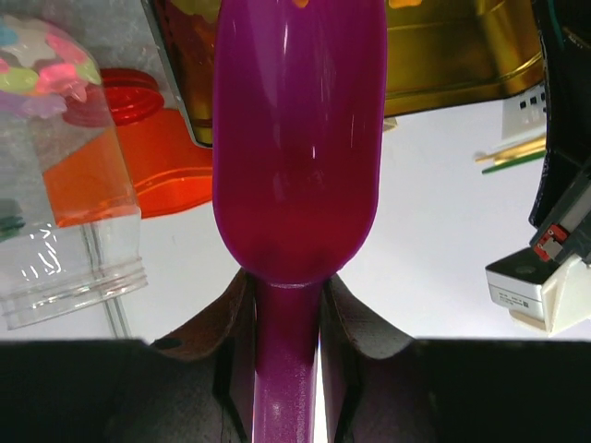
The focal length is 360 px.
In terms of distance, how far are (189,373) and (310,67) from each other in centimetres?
8.3

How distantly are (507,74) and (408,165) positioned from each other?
1.406 ft

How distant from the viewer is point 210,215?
29.53 inches

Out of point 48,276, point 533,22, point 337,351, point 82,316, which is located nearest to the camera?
point 337,351

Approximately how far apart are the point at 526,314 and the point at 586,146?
0.292 feet

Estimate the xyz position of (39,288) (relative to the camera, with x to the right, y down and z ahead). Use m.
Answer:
(-0.107, 0.028, 0.151)

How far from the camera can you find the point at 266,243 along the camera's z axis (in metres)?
0.109

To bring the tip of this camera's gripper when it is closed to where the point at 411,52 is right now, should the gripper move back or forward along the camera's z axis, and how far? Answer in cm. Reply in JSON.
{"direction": "forward", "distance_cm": 2.5}

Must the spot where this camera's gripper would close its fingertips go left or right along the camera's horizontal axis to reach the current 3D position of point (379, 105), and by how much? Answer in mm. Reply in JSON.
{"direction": "right", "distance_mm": 27}

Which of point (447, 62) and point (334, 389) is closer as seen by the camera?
point (334, 389)

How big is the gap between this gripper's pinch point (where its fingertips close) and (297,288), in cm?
3.5

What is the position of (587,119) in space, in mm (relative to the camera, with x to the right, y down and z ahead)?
(125, -44, 152)

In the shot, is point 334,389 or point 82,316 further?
point 82,316

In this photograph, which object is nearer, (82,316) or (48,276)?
(48,276)

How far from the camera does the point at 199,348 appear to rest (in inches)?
2.70

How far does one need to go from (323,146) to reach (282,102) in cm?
1.7

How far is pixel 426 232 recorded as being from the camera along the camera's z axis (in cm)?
61.0

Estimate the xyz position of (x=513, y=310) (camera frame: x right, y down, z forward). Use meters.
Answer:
(0.122, 0.049, 0.198)

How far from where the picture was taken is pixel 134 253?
182 mm

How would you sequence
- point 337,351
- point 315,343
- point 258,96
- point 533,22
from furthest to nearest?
point 533,22, point 315,343, point 258,96, point 337,351

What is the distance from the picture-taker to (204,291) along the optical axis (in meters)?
0.781

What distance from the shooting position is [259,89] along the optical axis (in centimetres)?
10.0

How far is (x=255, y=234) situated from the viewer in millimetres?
108

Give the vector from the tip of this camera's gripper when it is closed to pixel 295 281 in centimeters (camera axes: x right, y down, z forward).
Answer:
(0.2, -0.3, -3.7)

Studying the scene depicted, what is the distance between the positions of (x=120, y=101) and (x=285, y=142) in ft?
0.643

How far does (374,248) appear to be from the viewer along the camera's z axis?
64.4 cm

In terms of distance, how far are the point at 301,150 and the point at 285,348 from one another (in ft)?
0.210
